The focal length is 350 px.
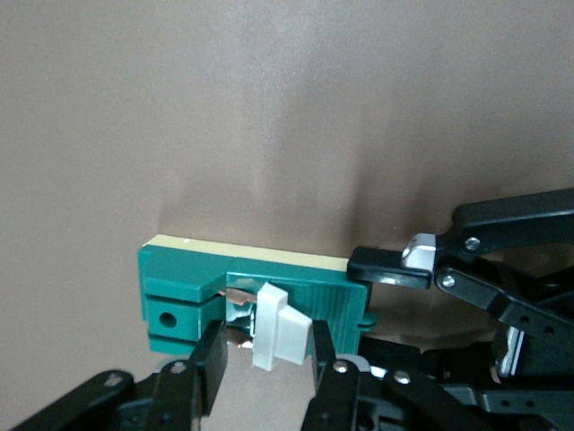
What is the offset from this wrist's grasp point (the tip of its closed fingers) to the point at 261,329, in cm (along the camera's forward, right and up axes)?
(-1.2, -0.1, 1.1)

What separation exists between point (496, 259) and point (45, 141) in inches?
9.84

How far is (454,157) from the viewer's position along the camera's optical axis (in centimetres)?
16.0

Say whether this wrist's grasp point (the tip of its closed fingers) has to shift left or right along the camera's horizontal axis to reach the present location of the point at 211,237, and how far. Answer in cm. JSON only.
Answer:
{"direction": "left", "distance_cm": 3.3}

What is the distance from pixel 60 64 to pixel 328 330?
190 mm

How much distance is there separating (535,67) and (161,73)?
6.69 inches

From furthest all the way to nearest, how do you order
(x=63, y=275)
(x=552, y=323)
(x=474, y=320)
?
(x=63, y=275), (x=474, y=320), (x=552, y=323)

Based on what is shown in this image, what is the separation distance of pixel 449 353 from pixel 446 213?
6.7 centimetres

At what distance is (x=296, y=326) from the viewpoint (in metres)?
0.148

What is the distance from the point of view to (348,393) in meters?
0.100

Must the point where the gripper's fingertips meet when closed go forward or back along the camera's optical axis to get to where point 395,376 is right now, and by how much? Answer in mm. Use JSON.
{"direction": "back", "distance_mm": 55}

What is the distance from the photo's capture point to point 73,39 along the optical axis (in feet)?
0.573

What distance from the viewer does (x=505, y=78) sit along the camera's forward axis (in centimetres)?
14.8

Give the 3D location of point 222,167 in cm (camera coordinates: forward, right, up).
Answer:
(18.1, -3.5, 2.6)

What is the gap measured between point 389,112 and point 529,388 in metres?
0.125

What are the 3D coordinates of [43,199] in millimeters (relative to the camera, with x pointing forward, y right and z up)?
(206, -147, 10)

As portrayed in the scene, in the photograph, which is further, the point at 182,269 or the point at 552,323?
the point at 182,269

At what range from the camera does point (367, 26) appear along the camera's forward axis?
151mm

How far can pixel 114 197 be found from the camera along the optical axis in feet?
0.645

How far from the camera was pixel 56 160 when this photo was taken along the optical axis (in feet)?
0.645

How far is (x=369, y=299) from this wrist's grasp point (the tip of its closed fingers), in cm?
5.9

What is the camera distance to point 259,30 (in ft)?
0.522

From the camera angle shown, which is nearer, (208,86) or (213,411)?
(208,86)

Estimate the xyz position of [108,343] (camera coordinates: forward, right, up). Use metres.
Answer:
(0.229, -0.120, -0.084)

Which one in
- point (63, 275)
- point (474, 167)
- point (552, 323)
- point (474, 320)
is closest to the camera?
point (552, 323)

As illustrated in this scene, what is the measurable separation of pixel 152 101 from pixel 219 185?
0.054 m
